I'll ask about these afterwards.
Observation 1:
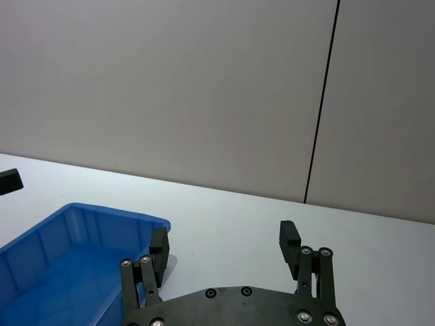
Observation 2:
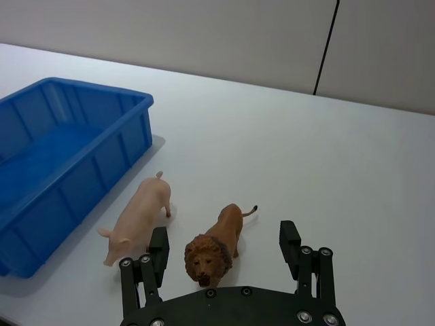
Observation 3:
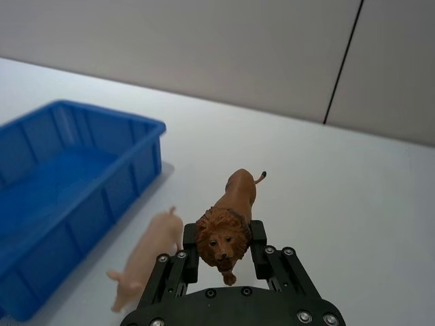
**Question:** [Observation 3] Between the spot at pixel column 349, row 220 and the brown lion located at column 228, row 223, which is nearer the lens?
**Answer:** brown lion located at column 228, row 223

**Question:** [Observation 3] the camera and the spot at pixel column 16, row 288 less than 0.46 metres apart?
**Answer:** Yes.

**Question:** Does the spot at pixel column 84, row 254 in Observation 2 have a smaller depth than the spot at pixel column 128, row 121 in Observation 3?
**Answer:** Yes.

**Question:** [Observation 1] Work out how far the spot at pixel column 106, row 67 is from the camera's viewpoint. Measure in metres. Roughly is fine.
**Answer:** 0.59

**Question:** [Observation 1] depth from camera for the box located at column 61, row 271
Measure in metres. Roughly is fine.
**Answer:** 0.38

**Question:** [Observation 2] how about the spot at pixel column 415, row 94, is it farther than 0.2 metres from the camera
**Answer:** Yes.

